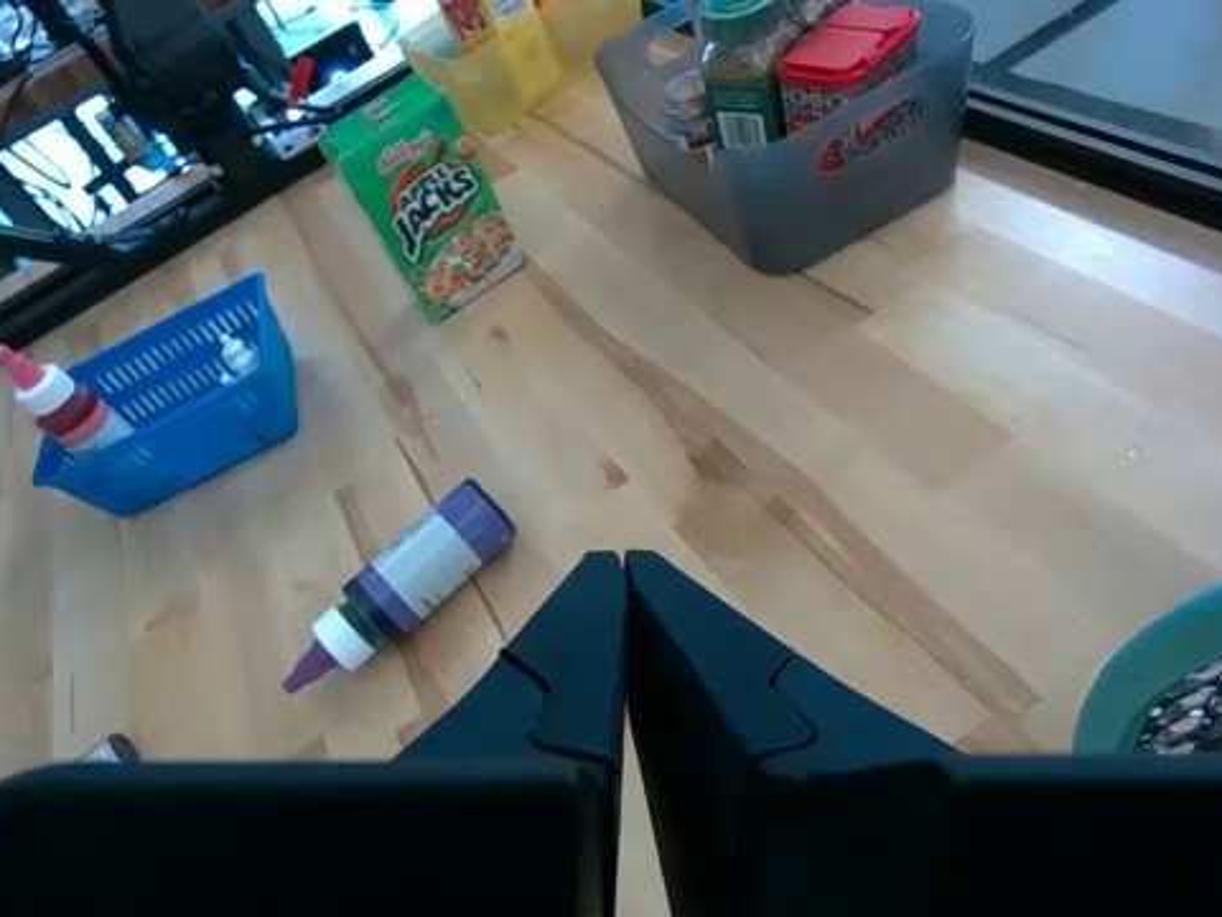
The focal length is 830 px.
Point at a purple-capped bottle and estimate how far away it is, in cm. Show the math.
Pixel: (464, 533)
Edges: (286, 689), (494, 505)
Size in the image = √((494 - 286)² + (689 - 505)²) = 278 px
Physical size ≈ 12.0 cm
Distance = focal length · physical size / size in the image = 830 · 12.0 / 278 = 35.8 cm
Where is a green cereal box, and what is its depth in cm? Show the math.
Pixel: (400, 151)
Edges: (371, 103), (487, 289)
Size in the image = √((487 - 371)² + (289 - 103)²) = 219 px
Physical size ≈ 12.8 cm
Distance = focal length · physical size / size in the image = 830 · 12.8 / 219 = 48.5 cm
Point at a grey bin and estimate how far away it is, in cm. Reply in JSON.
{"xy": [785, 207], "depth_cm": 40.3}
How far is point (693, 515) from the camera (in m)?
0.361
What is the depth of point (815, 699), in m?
0.066
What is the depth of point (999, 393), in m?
0.347
